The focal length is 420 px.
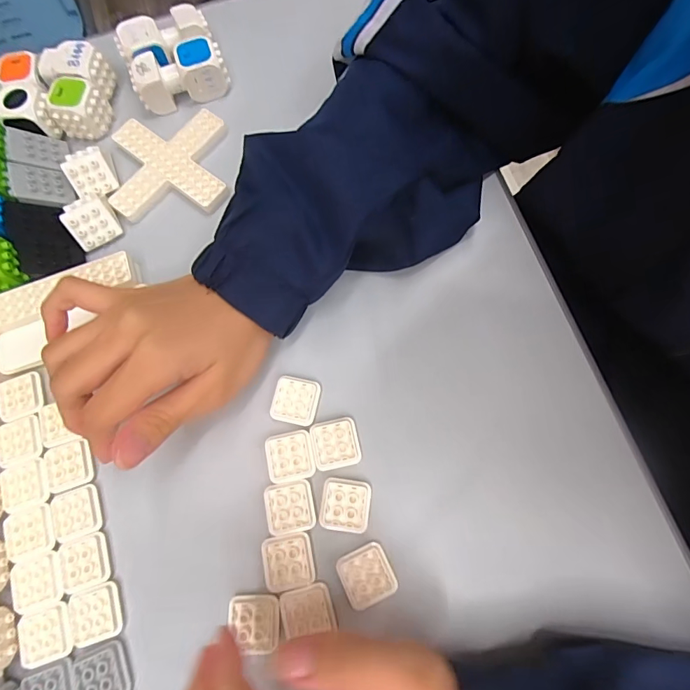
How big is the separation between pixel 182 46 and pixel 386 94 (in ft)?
0.573

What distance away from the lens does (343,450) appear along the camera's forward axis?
24.8cm

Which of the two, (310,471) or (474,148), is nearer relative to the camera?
(310,471)

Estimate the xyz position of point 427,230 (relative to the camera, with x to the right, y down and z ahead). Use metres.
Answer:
(0.052, -0.072, 0.263)

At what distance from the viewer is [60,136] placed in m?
0.323

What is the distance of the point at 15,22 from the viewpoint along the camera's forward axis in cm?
107.4

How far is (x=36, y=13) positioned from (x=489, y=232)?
142.1 cm

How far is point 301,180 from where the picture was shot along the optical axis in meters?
0.230

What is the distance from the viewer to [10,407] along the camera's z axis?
10.47 inches

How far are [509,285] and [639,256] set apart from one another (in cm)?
7.1

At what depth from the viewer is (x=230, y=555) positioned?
0.243 metres

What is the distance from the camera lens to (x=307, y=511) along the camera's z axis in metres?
0.240

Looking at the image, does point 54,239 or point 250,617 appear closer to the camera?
point 250,617

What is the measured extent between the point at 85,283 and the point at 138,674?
216 mm

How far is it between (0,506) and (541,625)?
0.317 m

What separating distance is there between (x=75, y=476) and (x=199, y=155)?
0.237m

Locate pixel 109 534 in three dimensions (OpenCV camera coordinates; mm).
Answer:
(-140, 113, 248)

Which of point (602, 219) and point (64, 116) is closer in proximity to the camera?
point (602, 219)

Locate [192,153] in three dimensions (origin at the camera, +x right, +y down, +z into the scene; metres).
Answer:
(-0.114, -0.143, 0.313)

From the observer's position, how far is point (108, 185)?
308 mm

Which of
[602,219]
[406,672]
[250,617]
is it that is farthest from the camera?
[602,219]

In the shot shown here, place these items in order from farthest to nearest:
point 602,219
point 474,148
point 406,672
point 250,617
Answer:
point 474,148 > point 602,219 > point 250,617 > point 406,672

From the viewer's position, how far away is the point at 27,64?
0.321m
